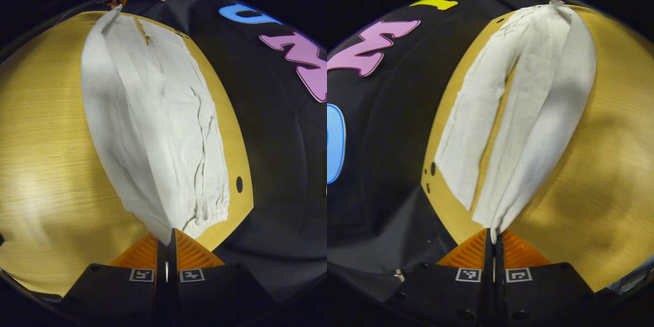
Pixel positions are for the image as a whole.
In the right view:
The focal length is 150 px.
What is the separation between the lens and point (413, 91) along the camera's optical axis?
1.411 ft

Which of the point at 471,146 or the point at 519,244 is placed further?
the point at 471,146

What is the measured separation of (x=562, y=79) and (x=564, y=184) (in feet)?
0.454

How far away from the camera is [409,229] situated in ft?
1.758

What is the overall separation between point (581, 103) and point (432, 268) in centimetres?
20.7

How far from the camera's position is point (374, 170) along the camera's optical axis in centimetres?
43.0

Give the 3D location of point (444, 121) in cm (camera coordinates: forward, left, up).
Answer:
(45.6, 15.6, 15.9)

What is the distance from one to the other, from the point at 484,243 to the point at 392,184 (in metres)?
0.588

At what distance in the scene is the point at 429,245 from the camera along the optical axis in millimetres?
556

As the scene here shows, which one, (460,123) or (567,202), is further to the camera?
(460,123)

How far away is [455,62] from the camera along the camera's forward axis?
47.3 centimetres

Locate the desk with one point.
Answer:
[627, 150]

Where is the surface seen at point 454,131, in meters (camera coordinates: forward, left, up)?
(0.370, 0.097, 0.098)

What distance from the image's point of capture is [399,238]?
1.597 ft

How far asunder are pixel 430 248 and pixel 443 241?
8.2 centimetres

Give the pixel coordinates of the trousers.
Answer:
(532,113)

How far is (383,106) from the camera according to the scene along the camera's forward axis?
0.368m

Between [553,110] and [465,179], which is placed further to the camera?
[465,179]

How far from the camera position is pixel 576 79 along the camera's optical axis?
0.115 metres
